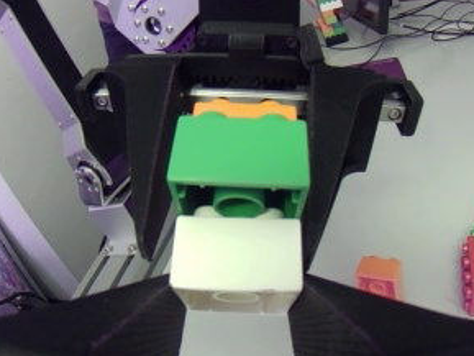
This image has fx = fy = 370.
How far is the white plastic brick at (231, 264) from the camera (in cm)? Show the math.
True size ≈ 3.4 cm
Edges: (171, 263), (302, 266)
Size in the image = √((302 − 171)² + (266 − 263)²) = 131 px
Depth = focal length × true size / size in the image = 370 × 3.4 / 131 = 9.6 cm
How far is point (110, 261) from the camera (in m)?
0.42
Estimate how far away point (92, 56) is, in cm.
159.7
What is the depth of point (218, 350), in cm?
31.4
